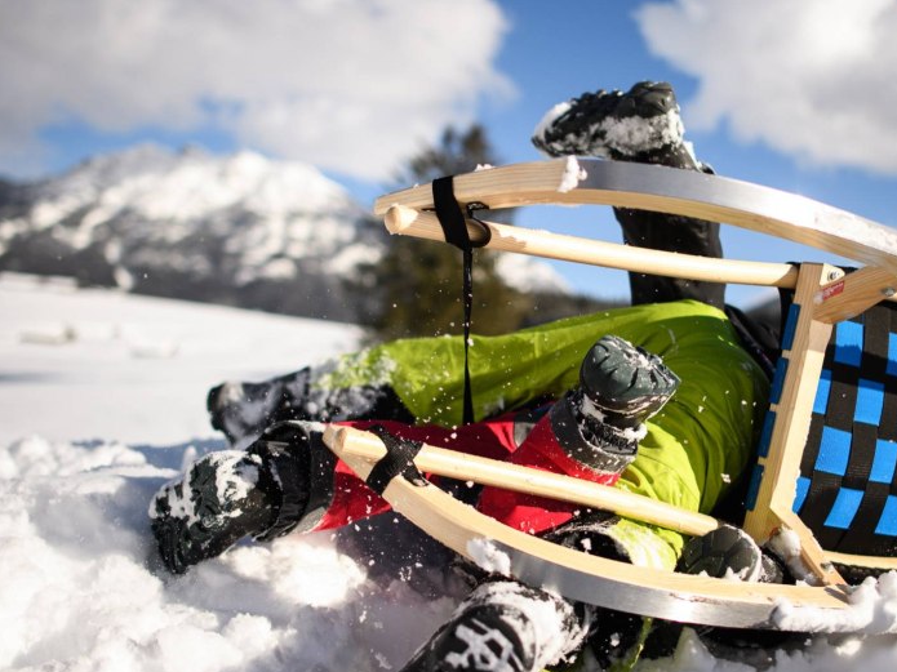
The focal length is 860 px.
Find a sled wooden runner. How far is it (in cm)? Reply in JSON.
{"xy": [567, 560], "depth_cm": 88.8}
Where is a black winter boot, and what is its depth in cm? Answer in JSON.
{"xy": [480, 653], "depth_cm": 81.1}
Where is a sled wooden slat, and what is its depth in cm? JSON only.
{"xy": [647, 262], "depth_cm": 112.0}
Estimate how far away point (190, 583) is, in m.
1.062
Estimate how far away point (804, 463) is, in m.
1.149
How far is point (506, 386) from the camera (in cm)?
139.4
